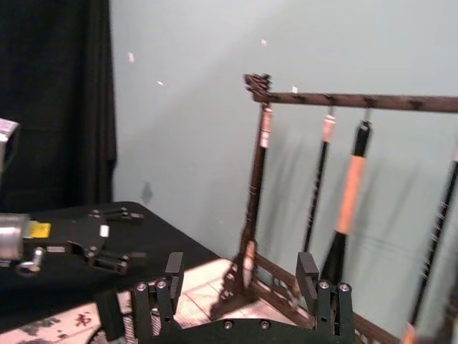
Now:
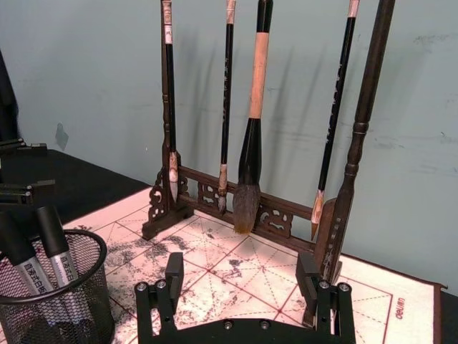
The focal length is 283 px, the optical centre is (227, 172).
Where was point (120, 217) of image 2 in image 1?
[189, 288]
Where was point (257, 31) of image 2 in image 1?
[354, 154]
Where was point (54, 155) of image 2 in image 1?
[138, 209]
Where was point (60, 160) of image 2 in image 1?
[143, 215]
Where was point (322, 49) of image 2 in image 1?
[415, 164]
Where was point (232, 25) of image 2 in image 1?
[327, 143]
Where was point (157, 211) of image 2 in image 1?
[226, 293]
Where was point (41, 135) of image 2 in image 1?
[130, 189]
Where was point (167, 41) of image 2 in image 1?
[263, 145]
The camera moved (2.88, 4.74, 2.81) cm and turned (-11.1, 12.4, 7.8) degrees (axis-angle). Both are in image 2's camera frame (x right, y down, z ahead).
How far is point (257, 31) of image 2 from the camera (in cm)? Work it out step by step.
Match in image 1: (354, 154)
Lens distortion: small
Corrected for the turn = (354, 154) rotated by (11.1, -12.4, -7.8) degrees = (282, 88)
Disparity in y = 88 - 31 = 57 px
Pixels from centre = 88 - 172 = -84 px
Depth = (focal length * move down - pixels from centre * move ahead) / disparity = (283 * 4.74 - (-84) * 2.81) / 57 = (1341.42 - (-236.04)) / 57 = 1577.46 / 57 = 27.7 cm
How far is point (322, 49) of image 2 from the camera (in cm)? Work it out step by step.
Match in image 1: (415, 164)
Lens distortion: small
Corrected for the turn = (415, 164) rotated by (11.1, -12.4, -7.8) degrees = (335, 92)
Disparity in y = 92 - 49 = 43 px
Pixels from centre = 92 - 172 = -80 px
Depth = (focal length * move down - pixels from centre * move ahead) / disparity = (283 * 4.74 - (-80) * 2.81) / 43 = (1341.42 - (-224.8)) / 43 = 1566.22 / 43 = 36.4 cm
